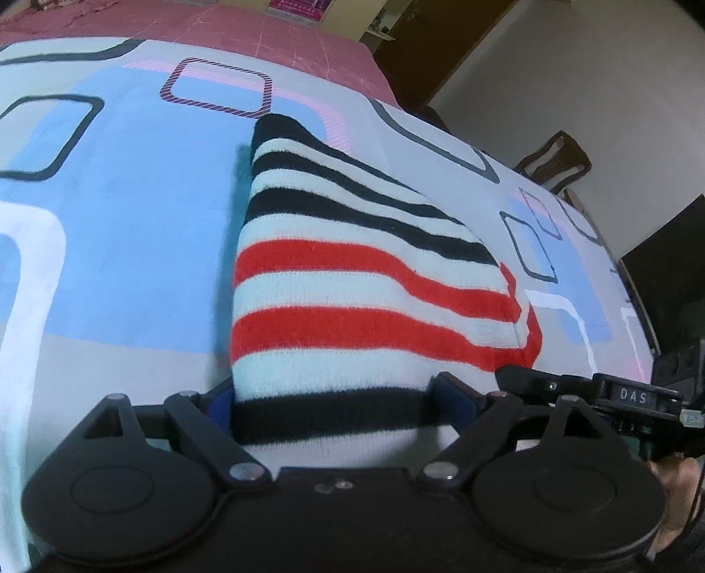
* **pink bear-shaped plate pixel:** not in view
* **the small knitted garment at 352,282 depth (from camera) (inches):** 5.7
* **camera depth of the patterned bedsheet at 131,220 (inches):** 5.9
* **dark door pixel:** 441,47
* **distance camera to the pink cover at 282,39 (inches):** 41.9
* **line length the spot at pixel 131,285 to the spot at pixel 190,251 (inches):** 1.5
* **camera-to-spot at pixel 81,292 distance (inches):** 4.6
